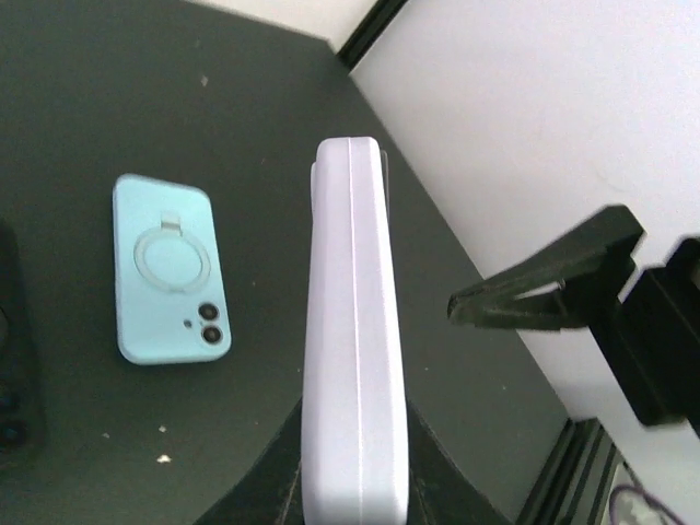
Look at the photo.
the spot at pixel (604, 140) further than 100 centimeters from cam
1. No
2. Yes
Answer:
1
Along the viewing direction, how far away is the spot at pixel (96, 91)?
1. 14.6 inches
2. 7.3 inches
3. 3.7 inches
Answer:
1
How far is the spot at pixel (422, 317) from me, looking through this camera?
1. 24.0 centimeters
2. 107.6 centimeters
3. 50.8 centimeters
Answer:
3
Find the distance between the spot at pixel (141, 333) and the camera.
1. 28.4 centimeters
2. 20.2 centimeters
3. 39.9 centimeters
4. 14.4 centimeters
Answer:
1
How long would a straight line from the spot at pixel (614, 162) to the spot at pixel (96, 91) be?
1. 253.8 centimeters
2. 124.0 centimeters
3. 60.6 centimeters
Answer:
3
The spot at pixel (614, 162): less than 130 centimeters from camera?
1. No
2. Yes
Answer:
2
